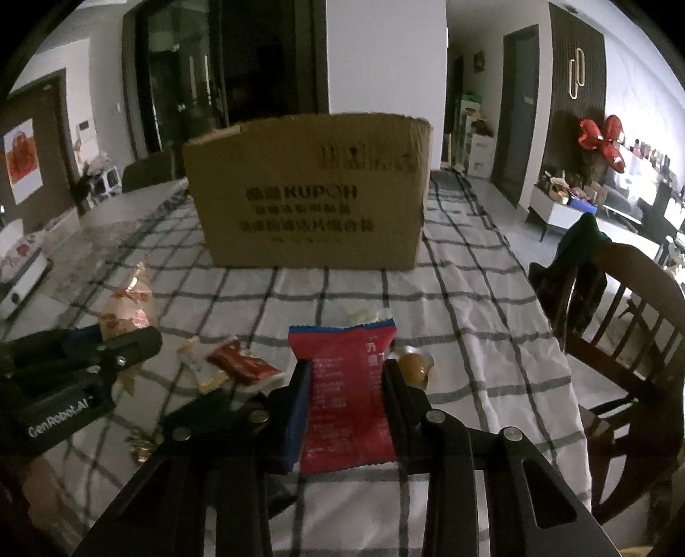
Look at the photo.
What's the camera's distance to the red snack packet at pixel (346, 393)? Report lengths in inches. About 4.5 in.
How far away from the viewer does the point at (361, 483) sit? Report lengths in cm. About 12.7 cm.
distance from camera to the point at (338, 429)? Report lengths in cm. About 10.7 cm.
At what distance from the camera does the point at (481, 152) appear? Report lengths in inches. About 105.6 in.
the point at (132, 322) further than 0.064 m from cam Yes.
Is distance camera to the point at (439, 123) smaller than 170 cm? Yes.
